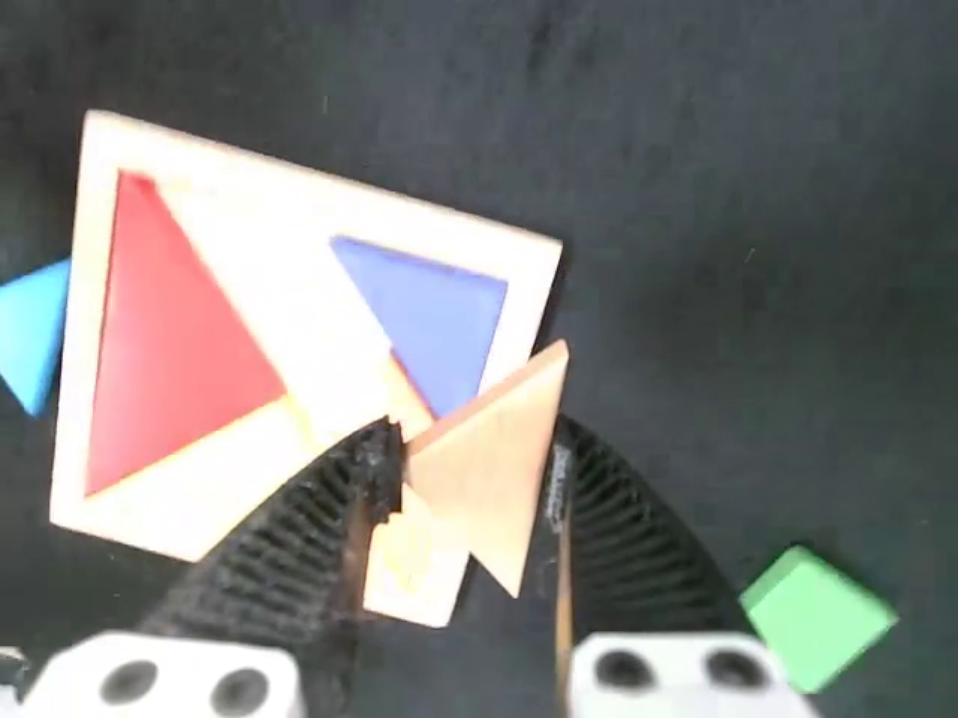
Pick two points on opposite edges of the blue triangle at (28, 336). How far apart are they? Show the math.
Physical size ≈ 3.8 cm
Endpoints: (22, 403), (35, 271)
Apparent size = √((35 − 22)² + (403 − 271)²) = 133 px
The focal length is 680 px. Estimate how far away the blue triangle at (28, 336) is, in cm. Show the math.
Distance = focal length × physical size ÷ apparent size = 680 × 3.8 ÷ 133 = 19.4 cm
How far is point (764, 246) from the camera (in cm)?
17.4
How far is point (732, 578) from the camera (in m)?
0.209
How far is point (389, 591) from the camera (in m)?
0.209
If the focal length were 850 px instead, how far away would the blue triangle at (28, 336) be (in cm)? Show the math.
Distance = focal length × physical size ÷ apparent size = 850 × 3.8 ÷ 133 = 24.3 cm
